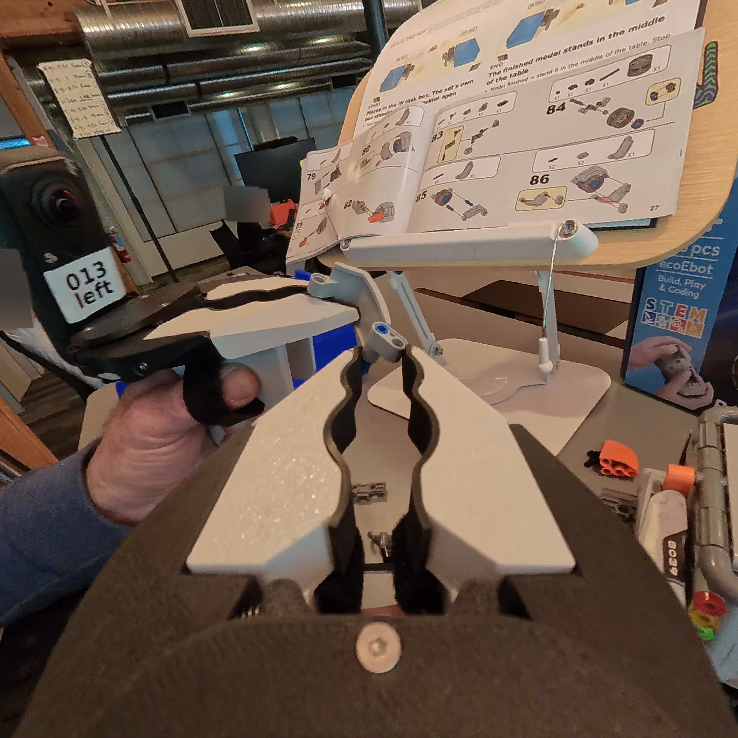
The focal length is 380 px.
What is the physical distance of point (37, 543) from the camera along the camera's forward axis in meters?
0.26

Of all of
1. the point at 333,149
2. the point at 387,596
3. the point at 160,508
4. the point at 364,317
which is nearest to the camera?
the point at 160,508

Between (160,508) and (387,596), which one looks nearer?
(160,508)

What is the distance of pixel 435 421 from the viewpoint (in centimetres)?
9.5

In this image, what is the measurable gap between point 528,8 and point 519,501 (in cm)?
41.6

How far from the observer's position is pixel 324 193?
407mm

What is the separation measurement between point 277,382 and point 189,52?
568.8cm

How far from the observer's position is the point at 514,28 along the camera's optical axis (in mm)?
320

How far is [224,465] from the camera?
8.2 cm

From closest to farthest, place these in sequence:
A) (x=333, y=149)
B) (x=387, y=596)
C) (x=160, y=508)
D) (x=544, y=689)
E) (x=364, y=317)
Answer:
(x=544, y=689) → (x=160, y=508) → (x=364, y=317) → (x=387, y=596) → (x=333, y=149)

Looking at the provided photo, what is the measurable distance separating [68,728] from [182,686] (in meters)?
0.01

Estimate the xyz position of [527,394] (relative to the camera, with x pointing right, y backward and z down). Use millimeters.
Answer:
(165, -381, 27)

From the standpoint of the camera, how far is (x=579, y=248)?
244 millimetres

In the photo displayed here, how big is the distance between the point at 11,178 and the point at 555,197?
0.972ft

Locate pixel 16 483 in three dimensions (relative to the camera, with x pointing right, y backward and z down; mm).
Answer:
(-248, -274, 81)

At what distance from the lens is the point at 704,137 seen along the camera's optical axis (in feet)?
0.73

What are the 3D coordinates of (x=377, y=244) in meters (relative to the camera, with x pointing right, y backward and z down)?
(0.008, -0.330, -0.106)

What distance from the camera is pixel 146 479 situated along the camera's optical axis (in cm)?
23.1

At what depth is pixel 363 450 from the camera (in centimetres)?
37.2

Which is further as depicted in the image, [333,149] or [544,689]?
[333,149]

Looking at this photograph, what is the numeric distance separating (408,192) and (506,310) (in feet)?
0.99

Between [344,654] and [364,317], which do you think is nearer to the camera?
[344,654]

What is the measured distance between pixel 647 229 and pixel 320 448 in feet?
0.84
